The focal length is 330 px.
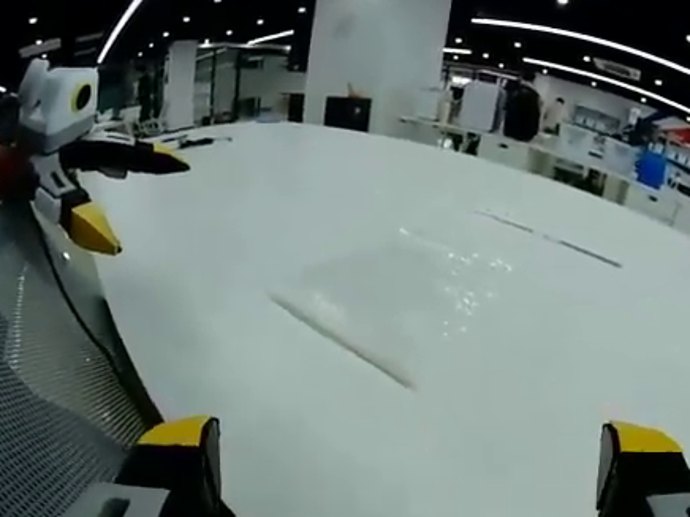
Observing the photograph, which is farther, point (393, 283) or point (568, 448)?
point (393, 283)

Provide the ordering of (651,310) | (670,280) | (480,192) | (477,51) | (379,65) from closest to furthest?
(651,310), (670,280), (480,192), (379,65), (477,51)

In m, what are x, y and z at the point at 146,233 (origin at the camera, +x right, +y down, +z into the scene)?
(-0.308, -0.038, 0.449)

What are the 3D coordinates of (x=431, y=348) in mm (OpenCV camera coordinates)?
(72, 78, 272)

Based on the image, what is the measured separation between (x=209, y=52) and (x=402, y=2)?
439.3 cm

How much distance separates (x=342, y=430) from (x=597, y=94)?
21.914ft

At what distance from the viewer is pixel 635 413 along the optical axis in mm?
181

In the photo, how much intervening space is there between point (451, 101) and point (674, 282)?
2570 millimetres

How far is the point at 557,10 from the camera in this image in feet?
9.763

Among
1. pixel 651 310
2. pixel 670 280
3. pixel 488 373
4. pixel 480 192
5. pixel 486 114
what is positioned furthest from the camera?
pixel 486 114

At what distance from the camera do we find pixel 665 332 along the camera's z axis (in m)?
0.267

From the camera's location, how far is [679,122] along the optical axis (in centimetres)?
321.7

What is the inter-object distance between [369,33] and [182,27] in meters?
4.464

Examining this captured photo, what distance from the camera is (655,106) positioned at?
354.6cm

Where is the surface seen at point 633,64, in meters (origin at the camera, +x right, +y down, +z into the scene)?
(4.770, -3.516, 3.395)

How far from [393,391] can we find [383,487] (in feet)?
0.260

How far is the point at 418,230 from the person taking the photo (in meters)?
0.498

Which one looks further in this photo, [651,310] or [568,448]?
[651,310]

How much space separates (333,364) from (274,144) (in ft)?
3.275

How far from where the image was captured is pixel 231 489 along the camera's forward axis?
0.156 metres

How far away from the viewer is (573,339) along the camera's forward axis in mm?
274

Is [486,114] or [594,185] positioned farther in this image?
[594,185]

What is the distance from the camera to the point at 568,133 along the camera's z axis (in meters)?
1.922
